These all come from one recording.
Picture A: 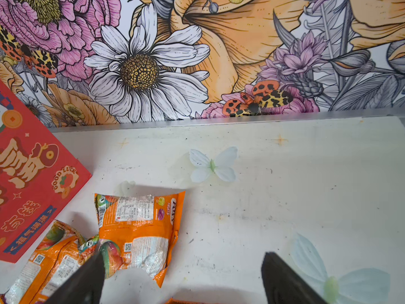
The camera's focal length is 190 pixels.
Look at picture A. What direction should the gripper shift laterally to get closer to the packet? left
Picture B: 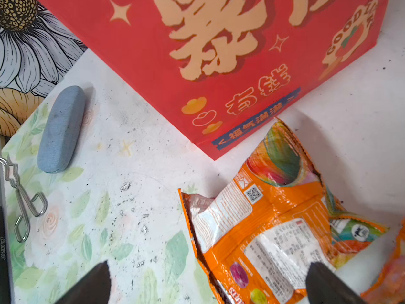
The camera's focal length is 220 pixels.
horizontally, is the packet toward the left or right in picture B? right
